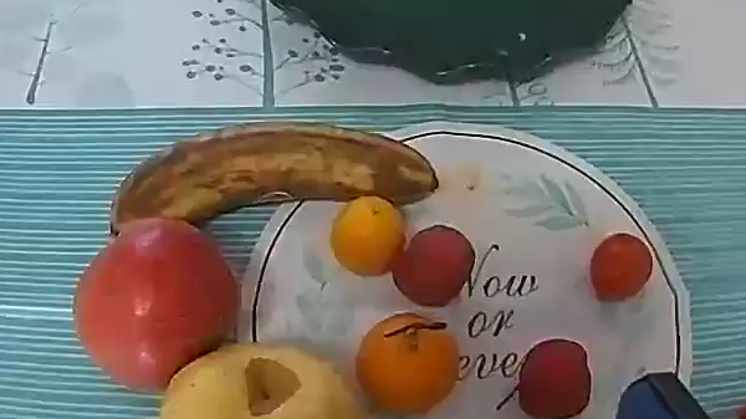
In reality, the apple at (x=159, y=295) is 62 millimetres wide.
